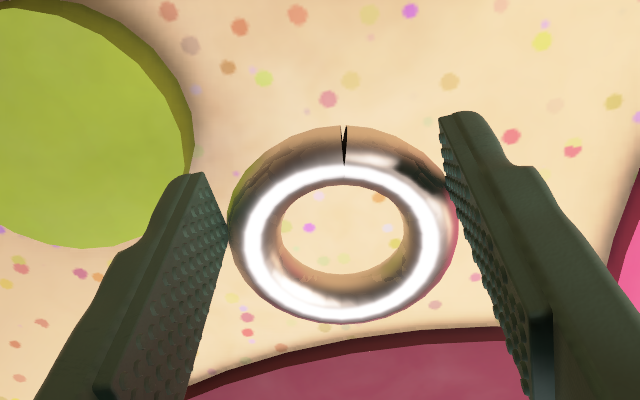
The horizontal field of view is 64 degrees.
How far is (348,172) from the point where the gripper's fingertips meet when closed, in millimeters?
17

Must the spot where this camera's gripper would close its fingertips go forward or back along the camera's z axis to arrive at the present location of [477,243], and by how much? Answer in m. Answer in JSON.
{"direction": "back", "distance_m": 0.043}

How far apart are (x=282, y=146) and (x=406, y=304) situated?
62 millimetres

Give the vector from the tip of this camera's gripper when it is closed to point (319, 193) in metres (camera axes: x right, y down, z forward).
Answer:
(-0.002, 0.006, 0.125)

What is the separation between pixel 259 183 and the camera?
0.134m

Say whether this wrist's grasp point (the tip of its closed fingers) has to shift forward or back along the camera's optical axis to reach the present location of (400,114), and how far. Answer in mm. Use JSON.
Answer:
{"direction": "forward", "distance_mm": 101}

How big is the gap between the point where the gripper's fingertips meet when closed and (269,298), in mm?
44

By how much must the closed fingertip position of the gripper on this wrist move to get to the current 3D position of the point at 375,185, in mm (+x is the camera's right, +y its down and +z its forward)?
(13, 6, -13)

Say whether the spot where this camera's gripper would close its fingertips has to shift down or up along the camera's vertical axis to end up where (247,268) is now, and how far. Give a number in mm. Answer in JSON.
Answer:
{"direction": "down", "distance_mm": 29}

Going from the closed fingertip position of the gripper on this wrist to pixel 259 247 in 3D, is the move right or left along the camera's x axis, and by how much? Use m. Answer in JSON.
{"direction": "left", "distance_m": 0.019}

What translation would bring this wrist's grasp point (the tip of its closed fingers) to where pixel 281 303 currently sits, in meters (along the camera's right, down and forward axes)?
(-0.014, 0.041, 0.009)

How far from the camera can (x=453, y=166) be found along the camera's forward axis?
0.373ft

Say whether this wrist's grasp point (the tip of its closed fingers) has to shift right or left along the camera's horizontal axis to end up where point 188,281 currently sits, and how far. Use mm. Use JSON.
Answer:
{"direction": "left", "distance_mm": 31}

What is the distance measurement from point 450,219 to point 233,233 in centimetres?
6.0

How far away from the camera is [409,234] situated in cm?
14.5

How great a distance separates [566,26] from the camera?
223 millimetres

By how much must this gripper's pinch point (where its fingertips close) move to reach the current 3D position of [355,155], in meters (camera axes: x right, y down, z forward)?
(0.007, -0.002, -0.018)

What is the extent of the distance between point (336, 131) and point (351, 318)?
0.199 feet

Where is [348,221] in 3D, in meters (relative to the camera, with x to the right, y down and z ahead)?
(0.016, 0.012, 0.281)

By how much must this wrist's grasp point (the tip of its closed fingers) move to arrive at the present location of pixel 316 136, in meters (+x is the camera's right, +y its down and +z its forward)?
(-0.003, -0.007, -0.015)
